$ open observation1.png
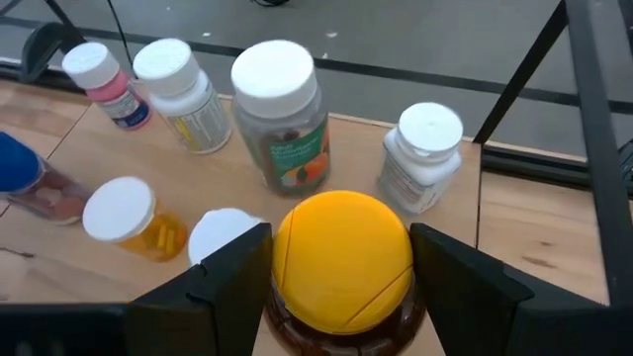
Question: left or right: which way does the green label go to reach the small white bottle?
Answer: right

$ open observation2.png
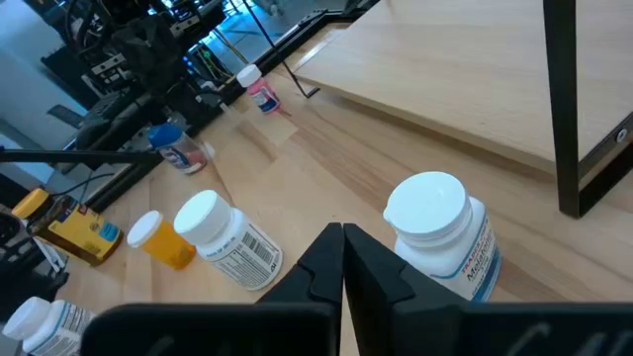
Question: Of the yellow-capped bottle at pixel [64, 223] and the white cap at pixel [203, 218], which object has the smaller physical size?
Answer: the white cap

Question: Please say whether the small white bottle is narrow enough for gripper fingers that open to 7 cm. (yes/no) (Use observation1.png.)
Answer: yes

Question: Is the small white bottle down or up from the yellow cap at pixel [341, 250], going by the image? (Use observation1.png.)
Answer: up

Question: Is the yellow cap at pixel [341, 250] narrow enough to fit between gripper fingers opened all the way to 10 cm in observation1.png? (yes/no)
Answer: yes

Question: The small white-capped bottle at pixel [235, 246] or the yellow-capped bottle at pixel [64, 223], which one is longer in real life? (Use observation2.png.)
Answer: the yellow-capped bottle

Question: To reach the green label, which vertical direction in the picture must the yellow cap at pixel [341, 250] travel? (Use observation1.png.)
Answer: up

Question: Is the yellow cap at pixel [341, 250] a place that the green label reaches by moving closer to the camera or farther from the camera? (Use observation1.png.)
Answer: closer

